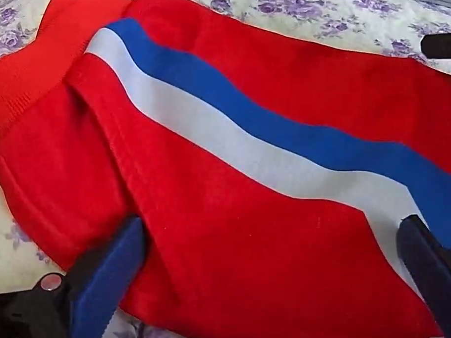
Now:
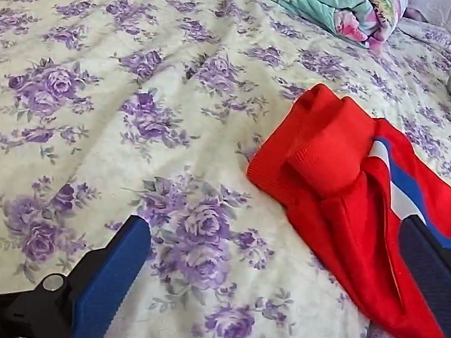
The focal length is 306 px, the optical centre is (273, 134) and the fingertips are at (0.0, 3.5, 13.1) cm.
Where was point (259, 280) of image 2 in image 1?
out of view
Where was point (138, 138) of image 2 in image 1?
out of view
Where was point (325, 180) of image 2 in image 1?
out of view
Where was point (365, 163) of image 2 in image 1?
[73, 68]
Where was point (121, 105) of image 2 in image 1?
out of view
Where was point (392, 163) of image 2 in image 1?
[145, 49]
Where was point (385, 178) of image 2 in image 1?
[99, 80]
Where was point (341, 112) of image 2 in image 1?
[63, 13]
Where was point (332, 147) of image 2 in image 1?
[12, 67]
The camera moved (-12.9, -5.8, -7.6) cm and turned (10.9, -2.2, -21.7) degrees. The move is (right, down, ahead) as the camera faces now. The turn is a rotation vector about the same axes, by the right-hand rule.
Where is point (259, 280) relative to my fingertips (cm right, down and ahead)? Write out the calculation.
In image 1: out of view, so can't triangulate
Depth by eye: about 13.7 cm
Right of the camera: about -0.7 cm
Down from the camera: about 7.1 cm
From the fingertips = (right, down, depth) - fingertips = (-0.7, 7.1, 13.7) - (0.0, 3.5, 13.1) = (-0.7, 3.6, 0.6) cm
Would closing now pinch that exact spot? no
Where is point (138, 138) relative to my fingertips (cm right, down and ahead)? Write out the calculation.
In image 1: out of view, so can't triangulate
Depth by eye: about 17.6 cm
Right of the camera: about -8.4 cm
Down from the camera: about 0.2 cm
From the fingertips = (right, down, depth) - fingertips = (-8.4, 0.2, 17.6) - (0.0, 3.5, 13.1) = (-8.4, -3.3, 4.5) cm
Would closing now pinch that exact spot? no
